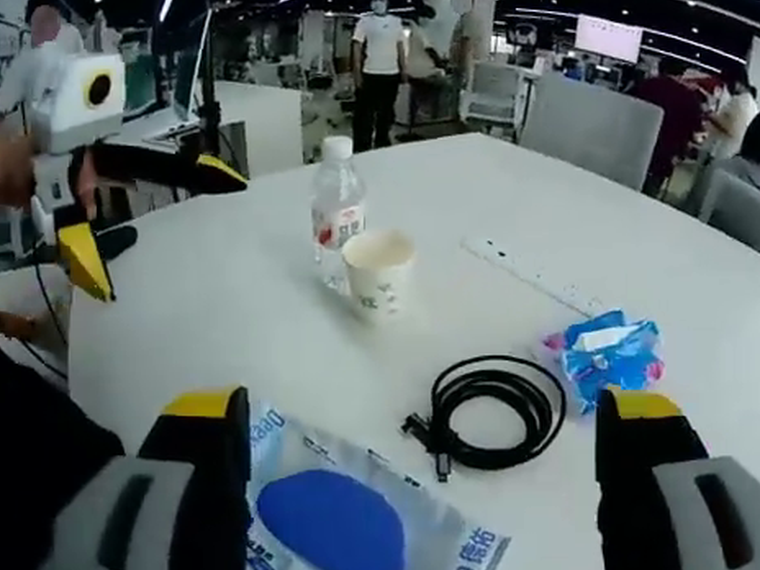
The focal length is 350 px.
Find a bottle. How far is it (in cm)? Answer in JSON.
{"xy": [339, 195], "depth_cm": 35.5}
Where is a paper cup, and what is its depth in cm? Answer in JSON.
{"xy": [379, 256], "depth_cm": 35.4}
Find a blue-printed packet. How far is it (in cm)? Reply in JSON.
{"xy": [292, 446], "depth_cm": 22.8}
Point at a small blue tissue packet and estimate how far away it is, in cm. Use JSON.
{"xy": [605, 351], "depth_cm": 29.8}
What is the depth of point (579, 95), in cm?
105.4
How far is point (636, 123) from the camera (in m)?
0.940
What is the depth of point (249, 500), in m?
0.181
